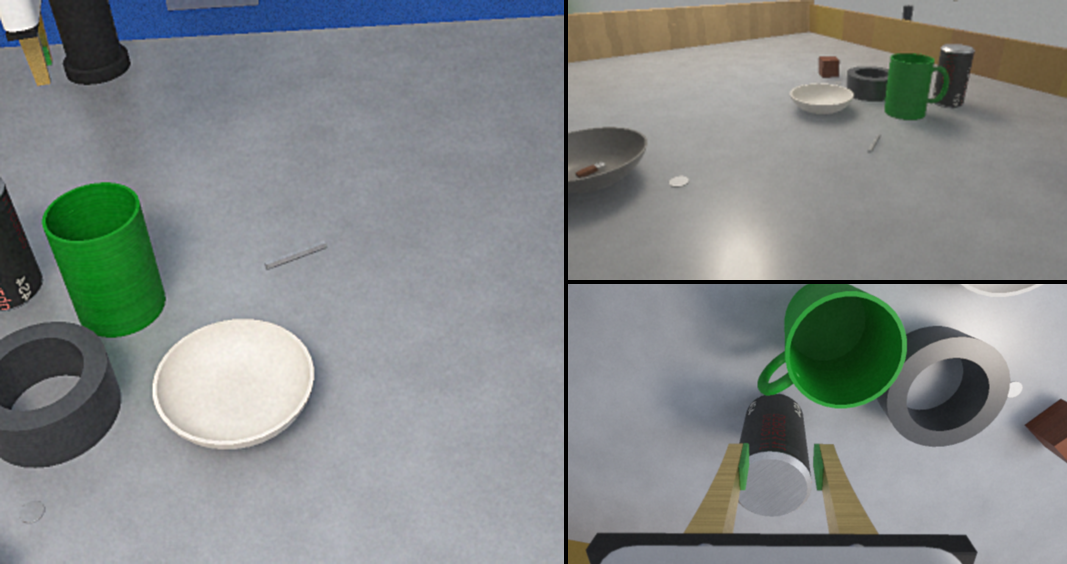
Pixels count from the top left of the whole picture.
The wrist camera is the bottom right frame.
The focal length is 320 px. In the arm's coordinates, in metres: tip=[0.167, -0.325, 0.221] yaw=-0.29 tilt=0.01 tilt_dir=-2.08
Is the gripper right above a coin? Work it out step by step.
Coin: pixel (1014, 389)
Spot straight below the gripper: (782, 330)
Gap right in the image ≈ 0.252 m
Gap up in the image ≈ -0.062 m
Image right, in the arm's axes = (cos(yaw), sin(yaw)) = (cos(-0.29), sin(-0.29)) = (0.958, -0.286)
Image up, in the arm's axes = (-sin(yaw), cos(yaw)) = (0.286, 0.958)
Move = gap right × image right + gap up × image up = 0.252 × (0.958, -0.286) + (-0.062) × (0.286, 0.958) = (0.224, -0.131) m
New position = tip + move = (0.167, -0.325) + (0.224, -0.131) = (0.391, -0.456) m
Length of the move = √(0.224² + (-0.131)²) = 0.259 m
Lined up (within 0.02 m)? 0.259 ≥ 0.02, so no
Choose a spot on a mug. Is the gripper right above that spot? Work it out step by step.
Mug: pixel (837, 346)
Spot straight below the gripper: (782, 330)
Gap right in the image ≈ 0.057 m
Gap up in the image ≈ -0.015 m
Image right, in the arm's axes = (cos(yaw), sin(yaw)) = (cos(-0.29), sin(-0.29)) = (0.958, -0.286)
Image up, in the arm's axes = (-sin(yaw), cos(yaw)) = (0.286, 0.958)
Move = gap right × image right + gap up × image up = 0.057 × (0.958, -0.286) + (-0.015) × (0.286, 0.958) = (0.050, -0.031) m
New position = tip + move = (0.167, -0.325) + (0.050, -0.031) = (0.217, -0.356) m
Length of the move = √(0.050² + (-0.031)²) = 0.059 m
Lined up (within 0.02 m)? 0.059 ≥ 0.02, so no
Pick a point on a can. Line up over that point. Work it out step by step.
Can: pixel (775, 457)
Spot straight below the gripper: (782, 330)
Gap right in the image ≈ -0.004 m
Gap up in the image ≈ -0.071 m
Image right, in the arm's axes = (cos(yaw), sin(yaw)) = (cos(-0.29), sin(-0.29)) = (0.958, -0.286)
Image up, in the arm's axes = (-sin(yaw), cos(yaw)) = (0.286, 0.958)
Move = gap right × image right + gap up × image up = -0.004 × (0.958, -0.286) + (-0.071) × (0.286, 0.958) = (-0.024, -0.067) m
New position = tip + move = (0.167, -0.325) + (-0.024, -0.067) = (0.143, -0.392) m
Length of the move = √((-0.024)² + (-0.067)²) = 0.071 m
Lined up before moving (within 0.02 m)? 0.071 ≥ 0.02, so no
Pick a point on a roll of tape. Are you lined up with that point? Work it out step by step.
Roll of tape: pixel (964, 404)
Spot straight below the gripper: (782, 330)
Gap right in the image ≈ 0.189 m
Gap up in the image ≈ -0.070 m
Image right, in the arm's axes = (cos(yaw), sin(yaw)) = (cos(-0.29), sin(-0.29)) = (0.958, -0.286)
Image up, in the arm's axes = (-sin(yaw), cos(yaw)) = (0.286, 0.958)
Move = gap right × image right + gap up × image up = 0.189 × (0.958, -0.286) + (-0.070) × (0.286, 0.958) = (0.161, -0.121) m
New position = tip + move = (0.167, -0.325) + (0.161, -0.121) = (0.328, -0.446) m
Length of the move = √(0.161² + (-0.121)²) = 0.201 m
Lined up (within 0.02 m)? 0.201 ≥ 0.02, so no
